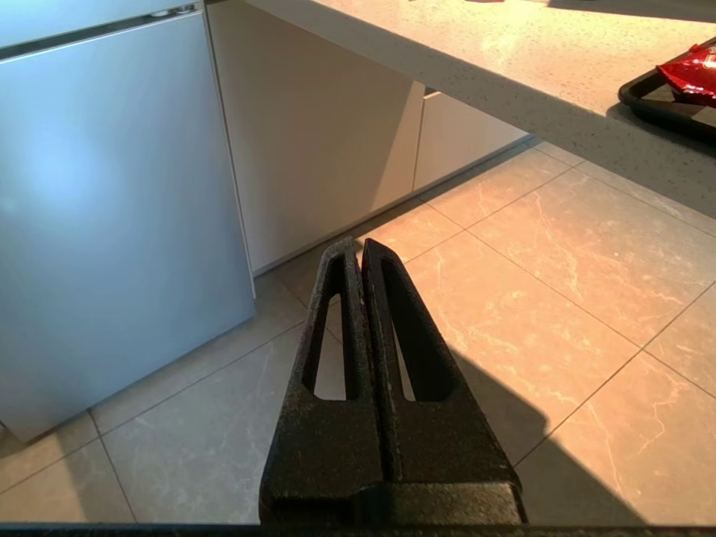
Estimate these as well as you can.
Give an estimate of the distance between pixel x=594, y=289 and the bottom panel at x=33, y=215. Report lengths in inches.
roughly 54.8 inches
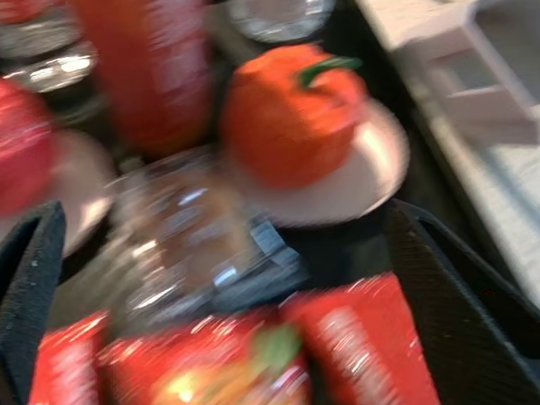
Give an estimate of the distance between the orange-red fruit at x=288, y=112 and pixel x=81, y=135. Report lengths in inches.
roughly 5.6 inches
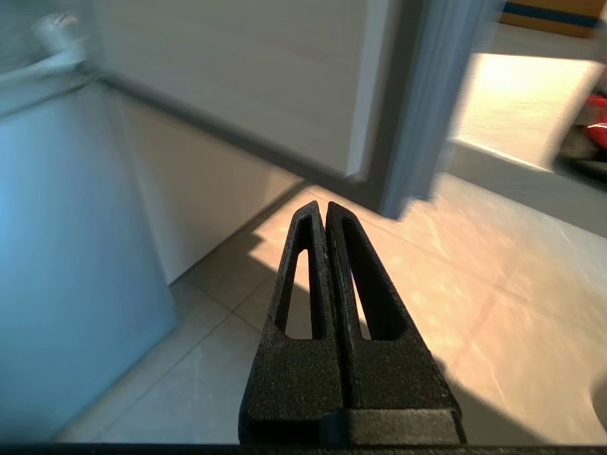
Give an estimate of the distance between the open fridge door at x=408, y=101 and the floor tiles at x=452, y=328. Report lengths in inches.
roughly 42.6 inches
